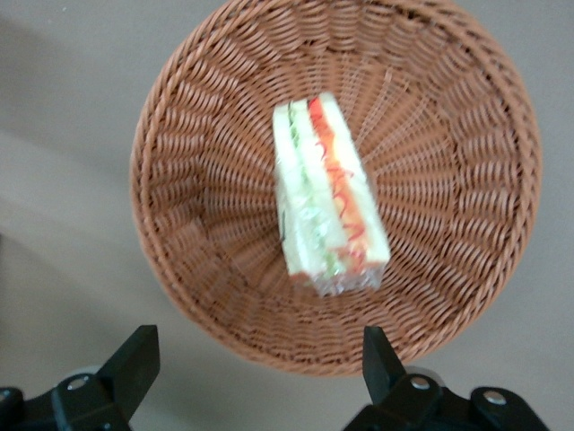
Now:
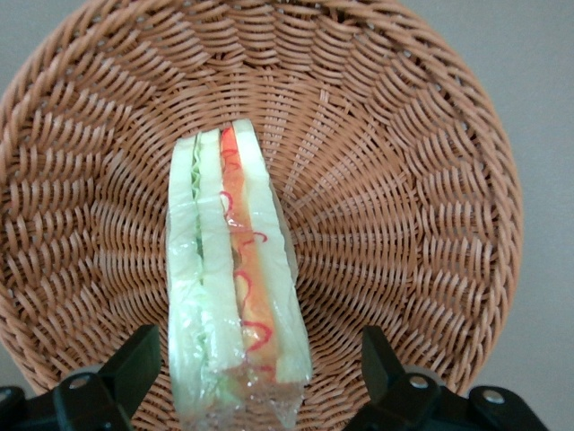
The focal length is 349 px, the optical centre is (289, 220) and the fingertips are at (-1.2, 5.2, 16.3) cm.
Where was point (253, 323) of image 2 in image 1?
[349, 224]
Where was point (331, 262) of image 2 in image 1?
[385, 208]
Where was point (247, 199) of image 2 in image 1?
[337, 149]
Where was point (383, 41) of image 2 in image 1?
[441, 34]
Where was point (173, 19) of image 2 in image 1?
[284, 15]
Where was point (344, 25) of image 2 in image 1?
[412, 22]
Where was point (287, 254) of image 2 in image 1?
[368, 185]
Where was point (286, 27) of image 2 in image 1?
[366, 22]
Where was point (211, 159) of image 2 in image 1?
[304, 121]
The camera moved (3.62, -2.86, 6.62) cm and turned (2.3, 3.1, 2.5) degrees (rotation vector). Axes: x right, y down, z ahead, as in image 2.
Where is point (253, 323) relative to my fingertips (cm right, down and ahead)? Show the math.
Match in image 1: (349, 224)
Lens distortion: small
With the camera's turn undone = (349, 224) rotated by (-2.3, -3.1, -2.5) degrees = (330, 236)
Parallax in y = 236 - 323 = -87 px
Pixels from centre = 236 - 220 = 16 px
Depth = (focal length · move down - pixels from centre · move ahead) / parallax = (349 · (-2.86) - 16 · 6.62) / (-87) = (-998.14 - 105.92) / (-87) = -1104.06 / (-87) = 12.7 cm
Right of the camera = (x - centre x) · depth / focal length = (253 - 289) · 12.7 / 349 = -1.3 cm
Down from the camera = (y - centre y) · depth / focal length = (323 - 220) · 12.7 / 349 = 3.7 cm
From the fingertips = (right, down, depth) - fingertips = (-1.3, 3.7, 12.7) - (-1.2, 5.2, 16.3) = (-0.1, -1.5, -3.6) cm
Between the fingers? no
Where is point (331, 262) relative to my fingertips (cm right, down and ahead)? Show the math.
Match in image 1: (385, 208)
Lens distortion: small
With the camera's turn undone = (385, 208) rotated by (-2.3, -3.1, -2.5) degrees = (365, 218)
Parallax in y = 218 - 262 = -44 px
Pixels from centre = 218 - 220 = -2 px
Depth = (focal length · move down - pixels from centre · move ahead) / parallax = (349 · (-2.86) - (-2) · 6.62) / (-44) = (-998.14 - (-13.24)) / (-44) = -984.9 / (-44) = 22.4 cm
Right of the camera = (x - centre x) · depth / focal length = (331 - 289) · 22.4 / 349 = 2.7 cm
Down from the camera = (y - centre y) · depth / focal length = (262 - 220) · 22.4 / 349 = 2.7 cm
From the fingertips = (right, down, depth) - fingertips = (2.7, 2.7, 22.4) - (-1.2, 5.2, 16.3) = (3.9, -2.5, 6.1) cm
Between the fingers? no
